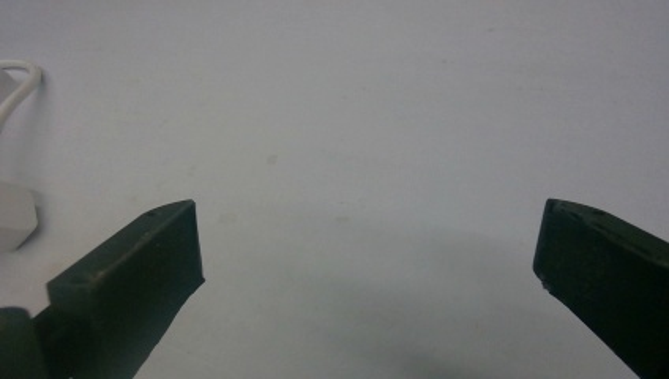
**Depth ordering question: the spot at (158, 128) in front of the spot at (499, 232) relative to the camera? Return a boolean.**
False

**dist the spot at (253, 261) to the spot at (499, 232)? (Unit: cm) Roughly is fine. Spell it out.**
Eleven centimetres

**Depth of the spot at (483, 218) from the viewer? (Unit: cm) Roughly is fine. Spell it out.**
Fifteen centimetres

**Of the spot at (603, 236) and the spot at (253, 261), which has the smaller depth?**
The spot at (603, 236)

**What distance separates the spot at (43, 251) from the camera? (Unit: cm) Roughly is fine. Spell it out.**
Seventeen centimetres

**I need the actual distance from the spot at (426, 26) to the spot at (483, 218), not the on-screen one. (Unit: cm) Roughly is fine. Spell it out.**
Eighteen centimetres

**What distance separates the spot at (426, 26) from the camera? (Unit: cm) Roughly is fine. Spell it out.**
Twenty-seven centimetres

